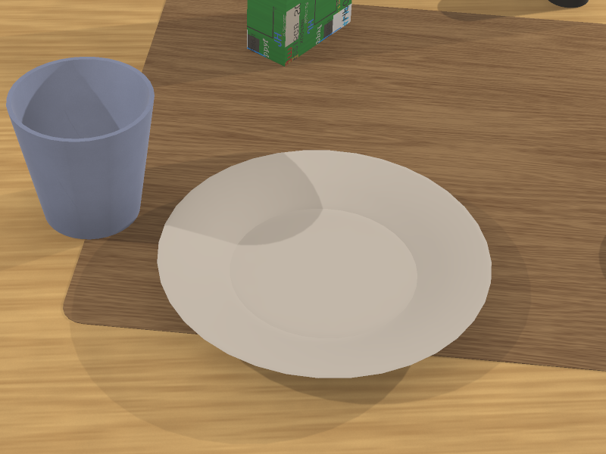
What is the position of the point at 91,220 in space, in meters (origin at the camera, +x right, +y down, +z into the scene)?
(-0.134, -0.004, 0.760)

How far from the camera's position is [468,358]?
708mm

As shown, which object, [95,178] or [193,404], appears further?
[95,178]

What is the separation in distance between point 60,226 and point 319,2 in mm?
289

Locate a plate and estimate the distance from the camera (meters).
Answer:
[324, 264], 0.758 meters

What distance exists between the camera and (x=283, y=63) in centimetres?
92.8

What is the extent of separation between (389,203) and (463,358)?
13.3 centimetres

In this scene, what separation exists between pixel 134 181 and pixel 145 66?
0.192m

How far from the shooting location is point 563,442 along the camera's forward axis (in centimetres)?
66.4

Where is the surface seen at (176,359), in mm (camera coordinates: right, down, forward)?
(-74, 78, 700)

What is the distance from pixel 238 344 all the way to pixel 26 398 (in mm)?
123

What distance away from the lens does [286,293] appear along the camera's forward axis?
0.737 metres

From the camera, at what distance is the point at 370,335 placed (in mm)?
711

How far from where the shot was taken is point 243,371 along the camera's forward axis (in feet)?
2.280

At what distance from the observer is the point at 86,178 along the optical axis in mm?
730

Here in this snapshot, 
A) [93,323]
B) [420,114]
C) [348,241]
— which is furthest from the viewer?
[420,114]

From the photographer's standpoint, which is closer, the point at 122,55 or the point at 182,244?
the point at 182,244

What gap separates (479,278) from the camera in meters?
0.734
